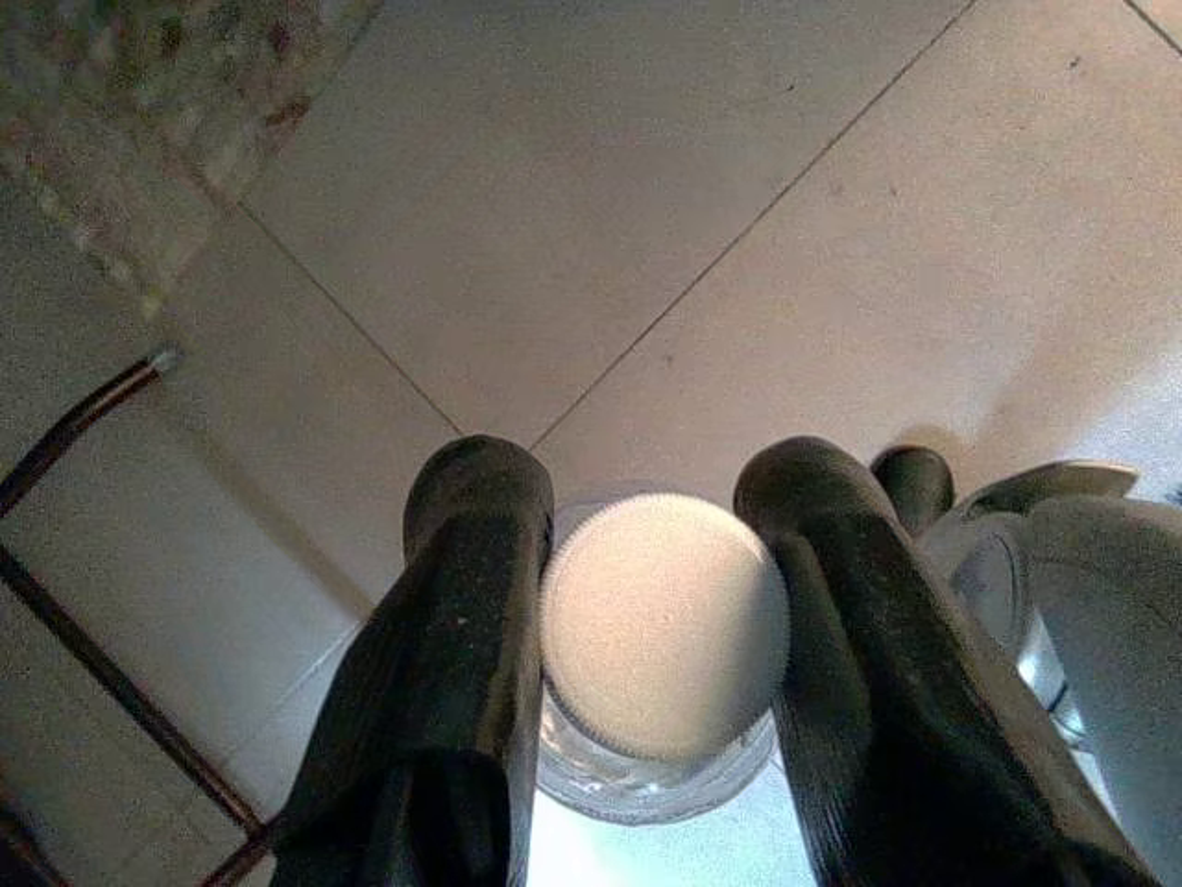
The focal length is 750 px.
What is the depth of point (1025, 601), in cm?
29.4
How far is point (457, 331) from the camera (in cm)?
68.4
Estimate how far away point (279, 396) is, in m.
0.74
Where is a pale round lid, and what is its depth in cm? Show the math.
Location: (662, 592)
Opposite edges: (664, 494), (664, 758)
Apparent size = 758 − 494 = 264 px
Real size ≈ 2.7 cm
Distance from the camera = focal length × real size / apparent size = 750 × 2.7 / 264 = 7.7 cm
